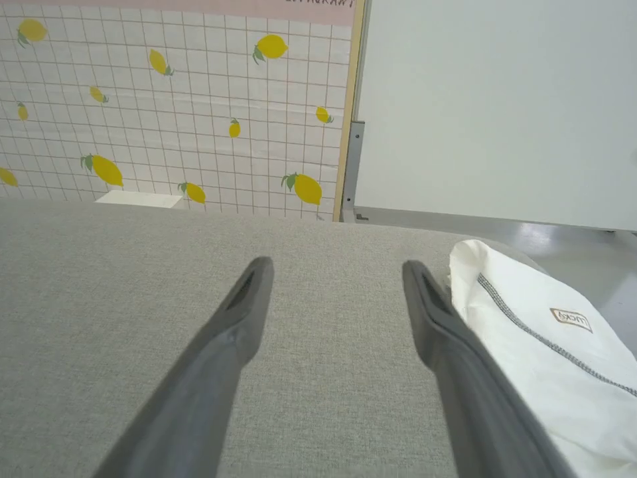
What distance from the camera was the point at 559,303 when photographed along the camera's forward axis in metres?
0.317

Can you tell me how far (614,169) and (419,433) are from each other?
1306 mm

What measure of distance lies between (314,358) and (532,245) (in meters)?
1.245

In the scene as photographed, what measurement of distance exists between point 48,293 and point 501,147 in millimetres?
1171

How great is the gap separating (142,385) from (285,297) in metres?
0.133

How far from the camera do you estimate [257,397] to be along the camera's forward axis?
0.229m

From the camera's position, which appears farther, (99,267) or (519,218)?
(519,218)

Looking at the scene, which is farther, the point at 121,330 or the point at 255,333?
the point at 121,330

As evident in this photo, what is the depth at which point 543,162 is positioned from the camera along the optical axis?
105.9 centimetres

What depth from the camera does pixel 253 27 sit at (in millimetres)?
763

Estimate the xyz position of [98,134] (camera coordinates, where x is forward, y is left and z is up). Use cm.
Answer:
(91.8, 61.6, 29.3)

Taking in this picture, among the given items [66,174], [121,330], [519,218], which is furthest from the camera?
[519,218]

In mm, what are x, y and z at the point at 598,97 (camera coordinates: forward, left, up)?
(946, -848, 428)

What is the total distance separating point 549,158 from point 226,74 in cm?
102.6

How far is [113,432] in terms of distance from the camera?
20.3 centimetres

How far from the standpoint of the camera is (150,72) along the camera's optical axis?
82.5 centimetres

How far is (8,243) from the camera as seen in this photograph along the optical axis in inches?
13.98

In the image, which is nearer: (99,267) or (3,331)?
(3,331)

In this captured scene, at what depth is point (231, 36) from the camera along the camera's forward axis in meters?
0.775

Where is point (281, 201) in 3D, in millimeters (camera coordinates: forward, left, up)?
(996, 110, 112)

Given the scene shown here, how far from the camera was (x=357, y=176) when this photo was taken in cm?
110.0

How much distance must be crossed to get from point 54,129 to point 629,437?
4.137 ft

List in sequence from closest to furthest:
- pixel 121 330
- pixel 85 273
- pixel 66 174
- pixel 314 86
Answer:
pixel 121 330, pixel 85 273, pixel 314 86, pixel 66 174
